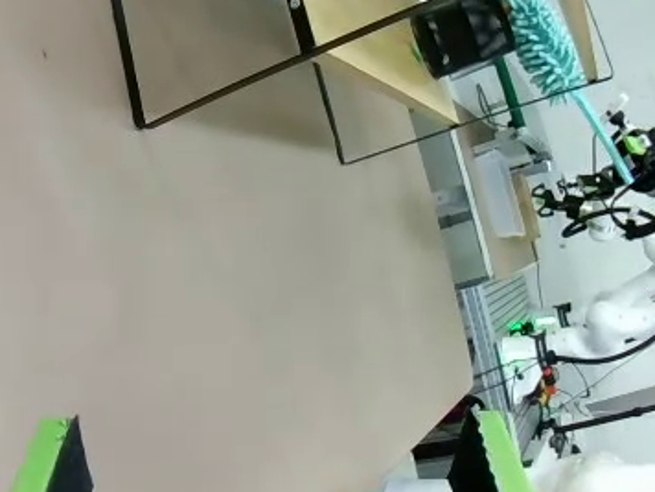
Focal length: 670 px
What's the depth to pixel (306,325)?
It's 66 centimetres away.
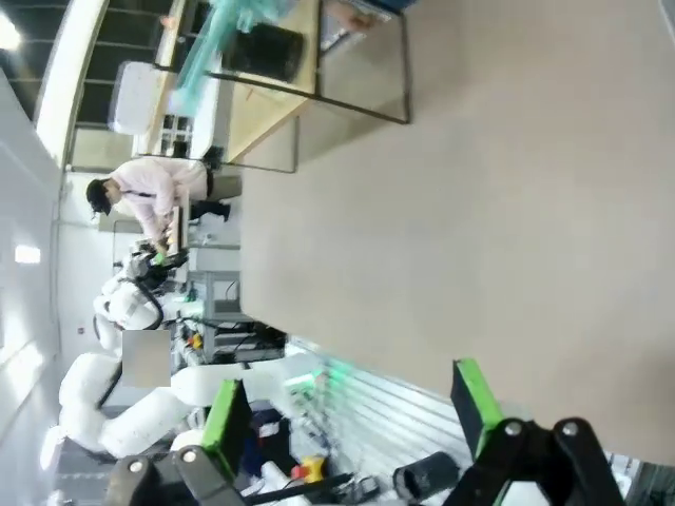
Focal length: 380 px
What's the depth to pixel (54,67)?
It's 382 centimetres away.
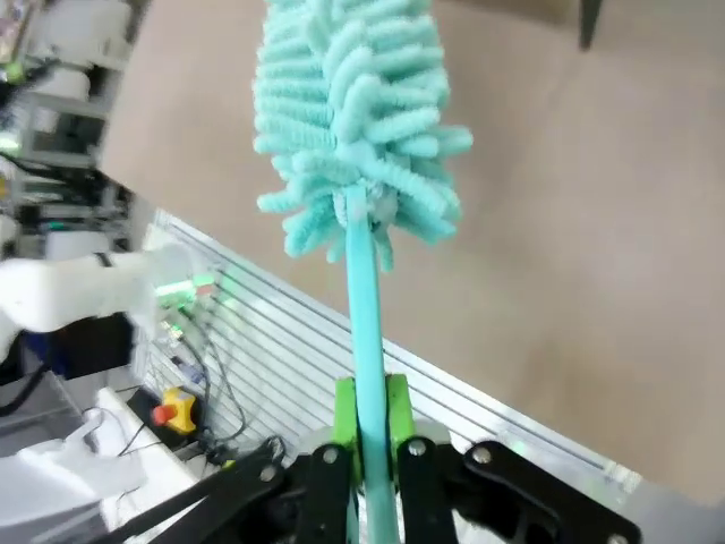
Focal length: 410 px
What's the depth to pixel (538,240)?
It's 38 centimetres away.
